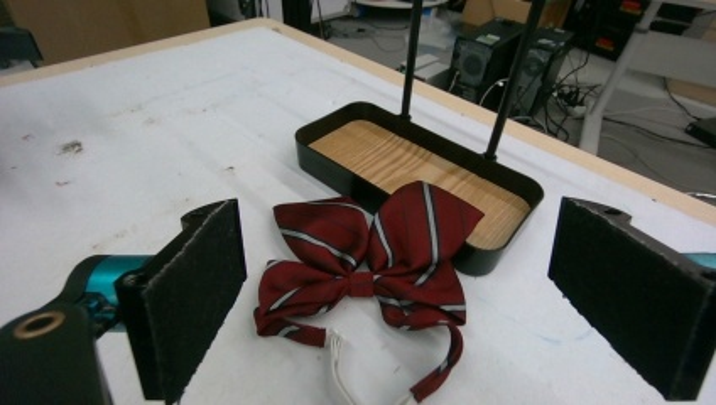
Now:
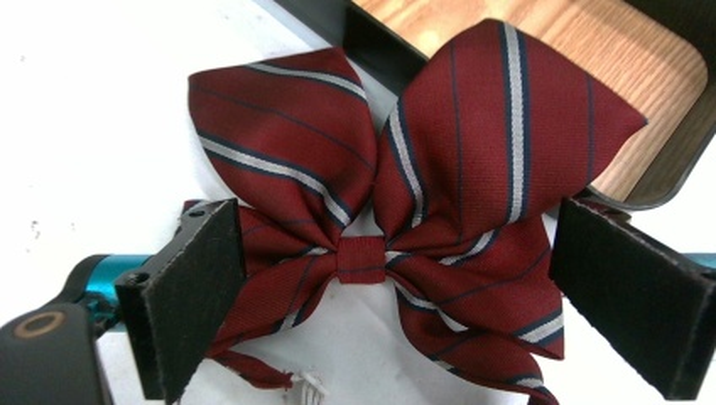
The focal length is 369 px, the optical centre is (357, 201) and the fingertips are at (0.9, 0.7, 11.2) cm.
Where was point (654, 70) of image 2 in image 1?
[504, 207]
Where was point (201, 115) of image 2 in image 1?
[282, 220]
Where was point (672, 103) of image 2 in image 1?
[515, 220]
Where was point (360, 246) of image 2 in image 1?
[360, 275]
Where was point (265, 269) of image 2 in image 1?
[310, 285]
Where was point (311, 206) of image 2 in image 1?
[335, 259]
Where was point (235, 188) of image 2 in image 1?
[297, 252]
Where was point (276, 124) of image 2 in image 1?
[319, 223]
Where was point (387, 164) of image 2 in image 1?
[374, 240]
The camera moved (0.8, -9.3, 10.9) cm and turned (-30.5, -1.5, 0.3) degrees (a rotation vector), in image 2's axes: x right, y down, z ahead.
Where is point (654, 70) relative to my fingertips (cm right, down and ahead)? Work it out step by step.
Same point in image 1: (504, 207)
Lens distortion: small
Without the rotation = (504, 207) rotated by (30.5, 1.5, -0.3) degrees = (538, -11)
Shift in x = 538 − 654 = -116 px
Pixels from centre = 538 − 357 = 181 px
Depth = (focal length × move right − pixels from centre × move ahead) ÷ shift = (369 × 0.8 − 181 × 10.9) ÷ (-116) = (295.2 − 1972.9) ÷ (-116) = -1677.7 ÷ (-116) = 14.5 cm
Right of the camera ≈ 11.8 cm
Down from the camera ≈ -5.3 cm
From the fingertips = (right, down, depth) − fingertips = (11.8, -5.3, 14.5) − (0.9, 0.7, 11.2) = (10.9, -6.0, 3.3) cm
Would the fingertips close on that exact spot? no
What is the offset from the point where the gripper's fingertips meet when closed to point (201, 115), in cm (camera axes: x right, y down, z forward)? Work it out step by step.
Same point in image 1: (282, 220)
Lens distortion: small
Without the rotation = (282, 220) rotated by (30.5, 1.5, -0.3) degrees = (283, 9)
Shift in y = 9 − 115 = -106 px
Pixels from centre = 9 − 201 = -192 px
Depth = (focal length × move down − pixels from centre × move ahead) ÷ shift = (369 × (-9.3) − (-192) × 10.9) ÷ (-106) = (-3431.7 − (-2092.8)) ÷ (-106) = -1338.9 ÷ (-106) = 12.6 cm
Right of the camera = (x − centre x) × depth ÷ focal length = (201 − 357) × 12.6 ÷ 369 = -5.3 cm
Down from the camera = (y − centre y) × depth ÷ focal length = (115 − 201) × 12.6 ÷ 369 = -2.9 cm
From the fingertips = (right, down, depth) − fingertips = (-5.3, -2.9, 12.6) − (0.9, 0.7, 11.2) = (-6.2, -3.6, 1.4) cm
Would the fingertips close on that exact spot? no
